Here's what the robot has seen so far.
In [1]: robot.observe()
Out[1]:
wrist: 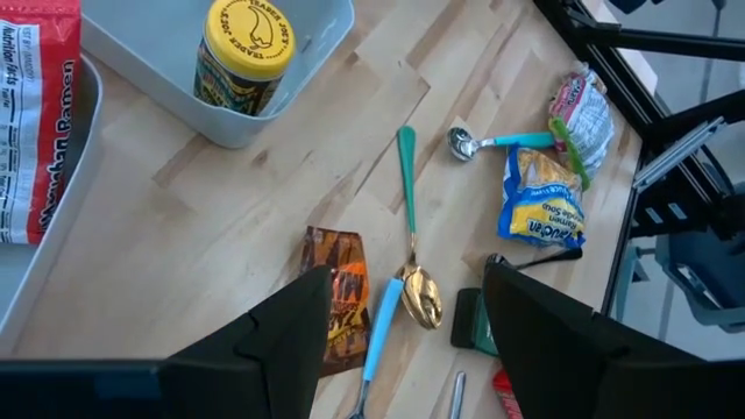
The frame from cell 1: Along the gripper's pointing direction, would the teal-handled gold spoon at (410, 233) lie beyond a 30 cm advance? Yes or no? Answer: No.
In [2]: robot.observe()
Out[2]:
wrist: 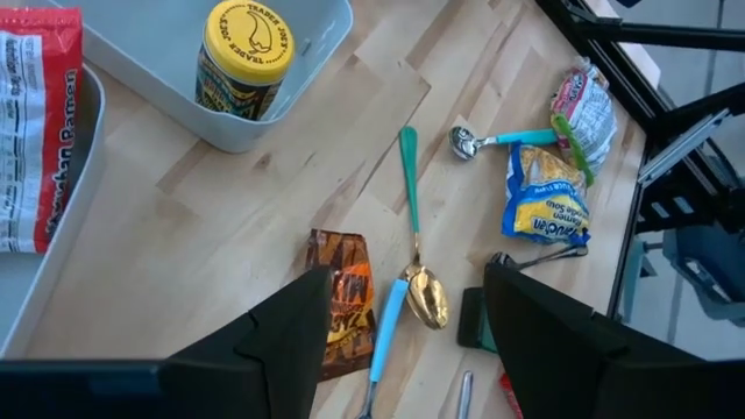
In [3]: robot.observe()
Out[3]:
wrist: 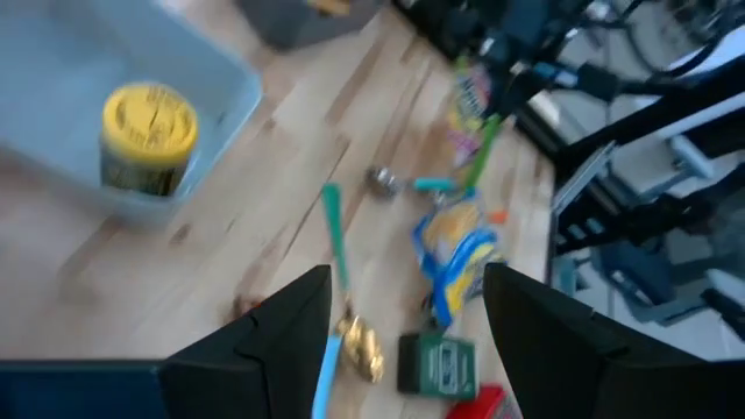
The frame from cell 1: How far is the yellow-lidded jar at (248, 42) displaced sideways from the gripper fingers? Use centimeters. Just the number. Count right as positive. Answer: -8.1
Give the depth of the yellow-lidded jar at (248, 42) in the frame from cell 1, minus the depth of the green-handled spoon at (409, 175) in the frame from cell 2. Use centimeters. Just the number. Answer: -17.3
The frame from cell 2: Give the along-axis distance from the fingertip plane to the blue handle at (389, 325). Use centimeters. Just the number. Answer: 17.6
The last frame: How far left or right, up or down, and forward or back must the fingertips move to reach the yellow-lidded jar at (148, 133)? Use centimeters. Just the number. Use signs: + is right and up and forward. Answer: [-13.9, +2.6, +11.7]
